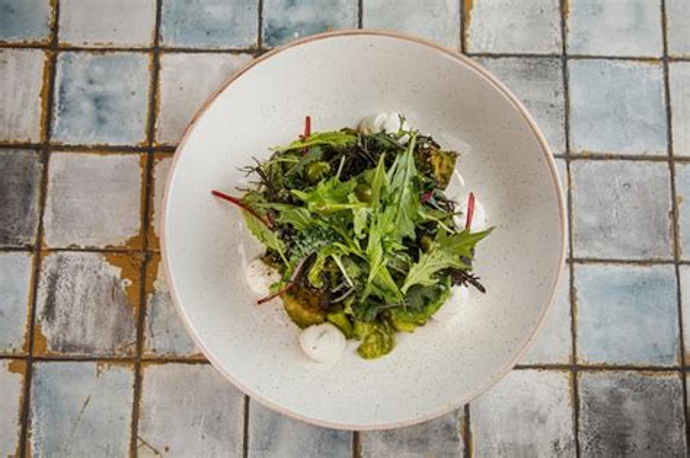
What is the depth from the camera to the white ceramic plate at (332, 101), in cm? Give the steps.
Edge pixels: (159, 229), (566, 229)
Real size across the view ≈ 26.2 cm
Size in pixels = 566 − 159 = 407 px
Focal length ≈ 930 px
Depth = focal length × real size / size in pixels = 930 × 26.2 / 407 = 59.9 cm
